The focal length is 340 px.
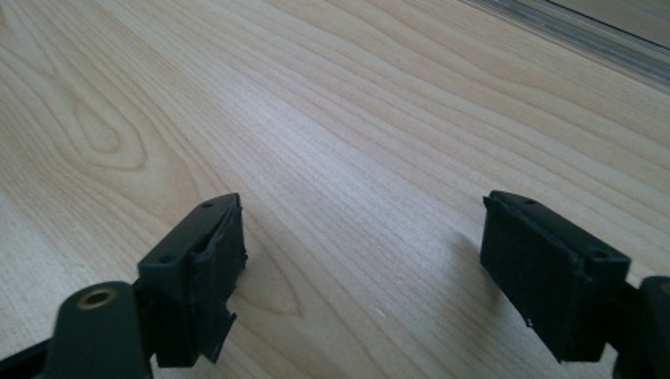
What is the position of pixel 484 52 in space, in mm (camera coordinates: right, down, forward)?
(67, -61, 151)

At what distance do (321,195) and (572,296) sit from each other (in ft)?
0.242

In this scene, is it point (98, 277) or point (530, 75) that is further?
point (530, 75)

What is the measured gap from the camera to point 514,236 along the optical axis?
7.8cm

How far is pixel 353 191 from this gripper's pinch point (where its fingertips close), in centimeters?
0.9

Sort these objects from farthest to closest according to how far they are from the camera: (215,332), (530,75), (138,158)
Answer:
(530,75)
(138,158)
(215,332)

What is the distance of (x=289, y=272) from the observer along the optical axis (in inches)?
4.03

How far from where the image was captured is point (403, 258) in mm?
104

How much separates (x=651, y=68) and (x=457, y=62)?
8.2cm

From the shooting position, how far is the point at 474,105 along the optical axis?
0.445 ft

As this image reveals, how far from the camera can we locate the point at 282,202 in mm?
114

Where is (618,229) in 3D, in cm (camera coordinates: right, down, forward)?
(9.1, 1.3, 10.9)

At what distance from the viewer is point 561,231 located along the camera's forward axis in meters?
0.068

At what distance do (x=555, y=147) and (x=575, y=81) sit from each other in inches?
1.56

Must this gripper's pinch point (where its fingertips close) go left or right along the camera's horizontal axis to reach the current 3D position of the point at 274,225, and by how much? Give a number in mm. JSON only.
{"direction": "left", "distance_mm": 28}

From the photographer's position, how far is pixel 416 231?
10.9 centimetres

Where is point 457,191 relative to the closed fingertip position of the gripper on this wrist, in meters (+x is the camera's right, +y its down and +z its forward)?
(0.033, -0.008, 0.004)

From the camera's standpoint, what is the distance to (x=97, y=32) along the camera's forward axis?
6.23 inches

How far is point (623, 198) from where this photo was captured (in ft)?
0.377

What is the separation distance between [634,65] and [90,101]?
8.97 inches

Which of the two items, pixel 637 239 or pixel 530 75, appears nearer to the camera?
pixel 637 239

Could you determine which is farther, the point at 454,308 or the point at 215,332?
the point at 454,308

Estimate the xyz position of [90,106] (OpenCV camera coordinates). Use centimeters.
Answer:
(-9.7, -3.3, 13.5)

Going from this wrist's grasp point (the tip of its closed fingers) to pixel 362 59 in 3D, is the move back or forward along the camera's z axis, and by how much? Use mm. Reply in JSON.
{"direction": "forward", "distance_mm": 37}

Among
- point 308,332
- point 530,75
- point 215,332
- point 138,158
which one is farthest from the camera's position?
point 530,75

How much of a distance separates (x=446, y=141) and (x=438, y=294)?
5.7 cm
